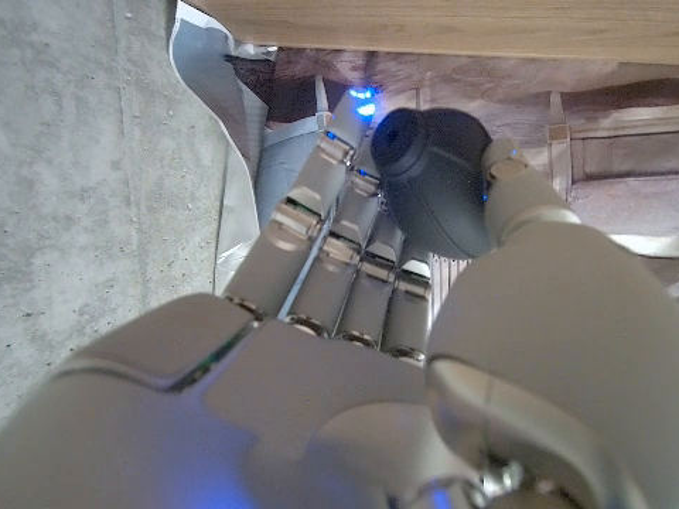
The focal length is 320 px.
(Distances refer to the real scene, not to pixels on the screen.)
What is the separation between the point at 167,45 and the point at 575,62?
545 mm

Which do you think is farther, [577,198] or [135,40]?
[135,40]

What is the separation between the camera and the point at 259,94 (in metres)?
0.58

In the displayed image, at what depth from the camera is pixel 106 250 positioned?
0.43m

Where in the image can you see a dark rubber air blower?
(442,178)

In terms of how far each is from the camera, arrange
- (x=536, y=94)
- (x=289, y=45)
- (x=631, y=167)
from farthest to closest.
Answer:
(x=289, y=45) > (x=536, y=94) > (x=631, y=167)

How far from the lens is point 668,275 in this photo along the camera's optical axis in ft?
1.28

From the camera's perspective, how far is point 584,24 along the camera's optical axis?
313mm

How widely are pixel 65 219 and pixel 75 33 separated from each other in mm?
176

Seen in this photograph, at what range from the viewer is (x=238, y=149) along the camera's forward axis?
497 millimetres

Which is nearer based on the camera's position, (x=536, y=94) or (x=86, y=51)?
(x=86, y=51)

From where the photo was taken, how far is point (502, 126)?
42.4 cm

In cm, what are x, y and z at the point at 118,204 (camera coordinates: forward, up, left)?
(43.7, 5.6, 26.9)

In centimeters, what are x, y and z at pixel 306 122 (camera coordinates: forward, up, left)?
(53.0, 19.6, 5.0)

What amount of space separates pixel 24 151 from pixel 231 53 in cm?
33.3

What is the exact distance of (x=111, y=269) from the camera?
438 millimetres

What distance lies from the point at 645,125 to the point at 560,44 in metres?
0.15

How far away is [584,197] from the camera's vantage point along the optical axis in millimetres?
384
